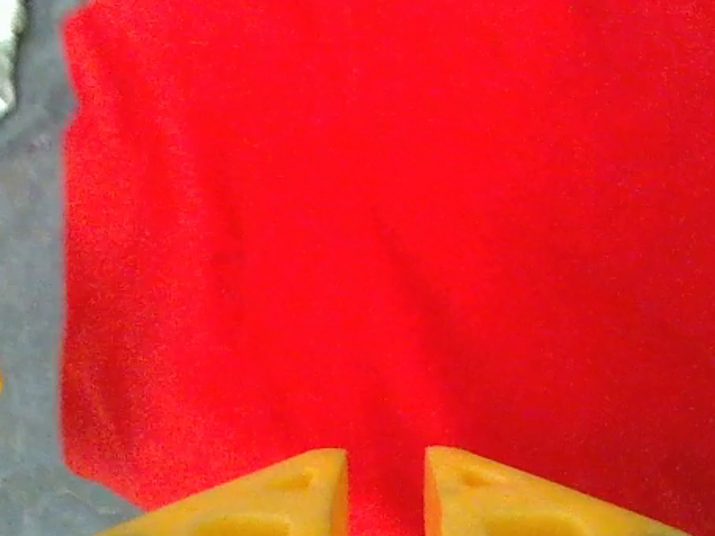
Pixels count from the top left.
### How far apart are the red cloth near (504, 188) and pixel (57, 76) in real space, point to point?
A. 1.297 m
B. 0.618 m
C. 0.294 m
C. 0.294 m

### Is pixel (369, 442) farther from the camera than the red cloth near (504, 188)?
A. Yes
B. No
A. Yes

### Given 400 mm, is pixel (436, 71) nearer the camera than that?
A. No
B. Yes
B. Yes

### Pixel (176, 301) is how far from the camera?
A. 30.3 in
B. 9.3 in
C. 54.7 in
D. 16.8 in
B. 9.3 in

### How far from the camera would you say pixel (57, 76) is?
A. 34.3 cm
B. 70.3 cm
A. 34.3 cm

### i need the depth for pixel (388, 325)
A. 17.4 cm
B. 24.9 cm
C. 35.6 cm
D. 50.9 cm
A. 17.4 cm

